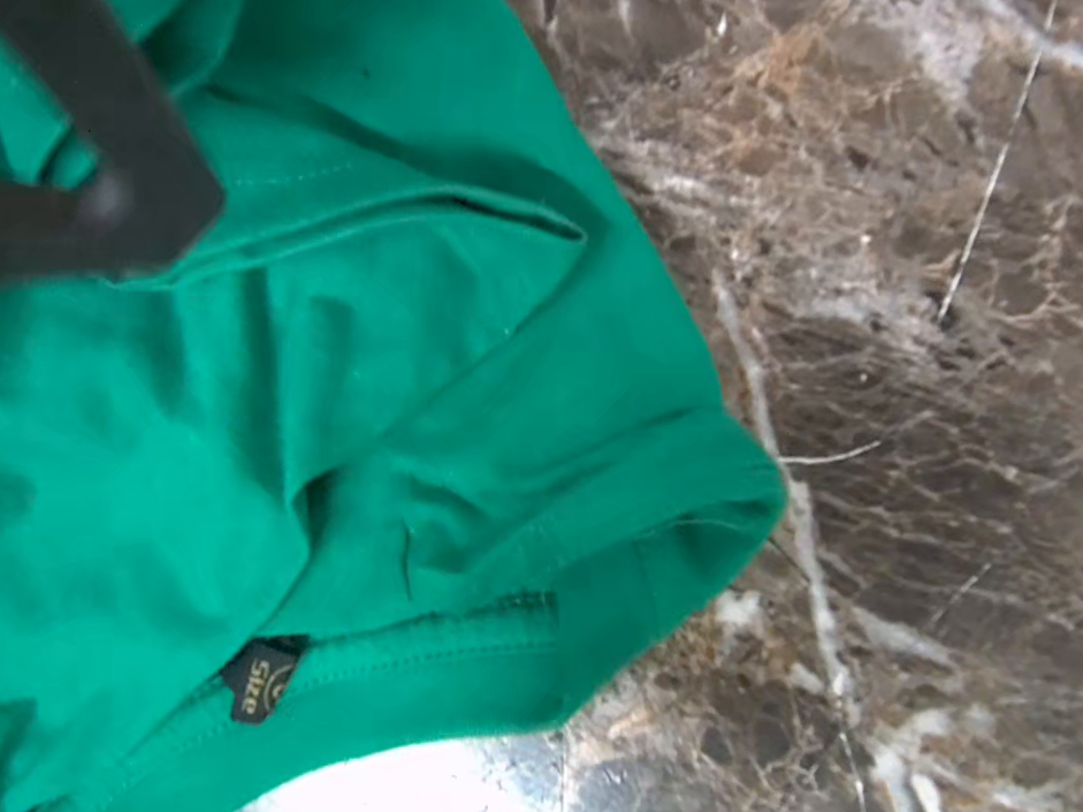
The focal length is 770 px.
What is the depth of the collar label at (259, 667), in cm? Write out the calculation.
Physical span: about 1.9 cm
Opposite edges: (231, 716), (278, 637)
Span in the image = sqrt((278 - 231)^2 + (716 - 637)^2) = 92 px
Depth = focal length * physical span / span in the image = 770 * 1.9 / 92 = 15.9 cm
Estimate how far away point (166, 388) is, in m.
0.15
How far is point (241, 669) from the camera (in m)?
0.16
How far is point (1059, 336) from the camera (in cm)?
14.8
